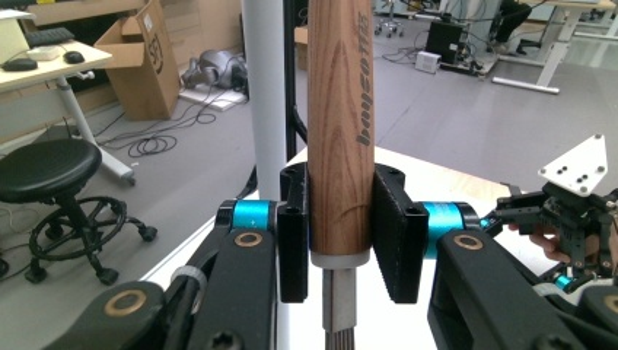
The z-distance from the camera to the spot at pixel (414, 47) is 3.6 m.
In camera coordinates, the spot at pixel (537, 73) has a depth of 2.9 m.
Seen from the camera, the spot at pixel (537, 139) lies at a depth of 2.0 m.
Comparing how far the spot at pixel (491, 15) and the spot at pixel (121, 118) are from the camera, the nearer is the spot at pixel (121, 118).
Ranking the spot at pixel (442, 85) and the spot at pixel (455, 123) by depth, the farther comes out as the spot at pixel (442, 85).
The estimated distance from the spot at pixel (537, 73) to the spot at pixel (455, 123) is 1.5 m.
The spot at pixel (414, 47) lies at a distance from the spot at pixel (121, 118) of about 3.0 m.
